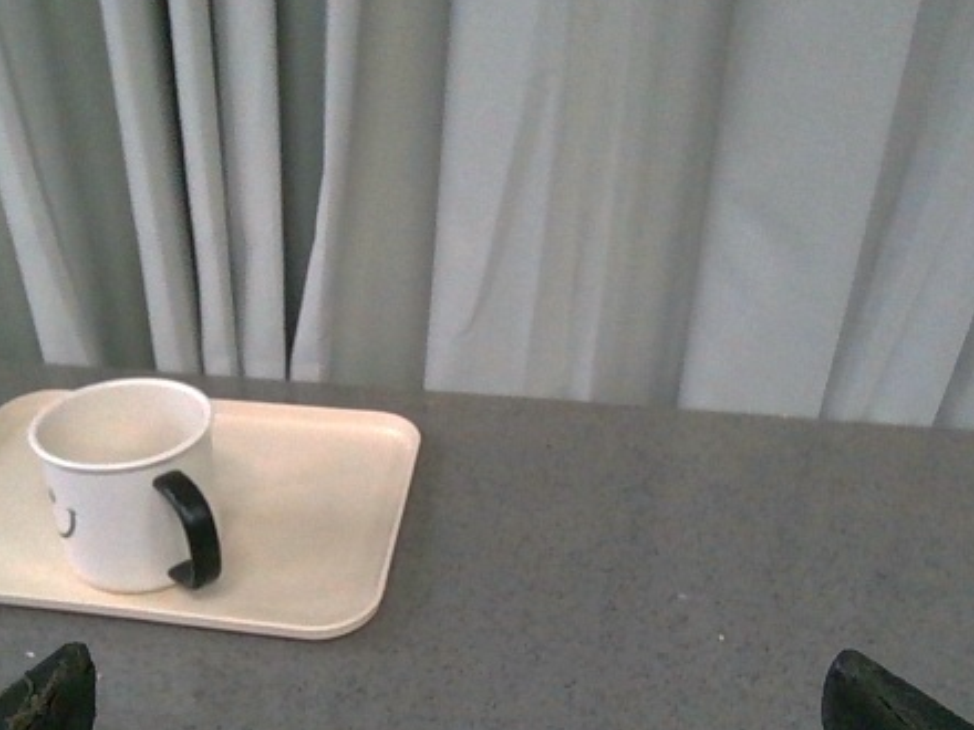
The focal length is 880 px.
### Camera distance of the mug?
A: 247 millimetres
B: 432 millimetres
B

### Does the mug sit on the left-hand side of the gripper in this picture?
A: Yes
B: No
A

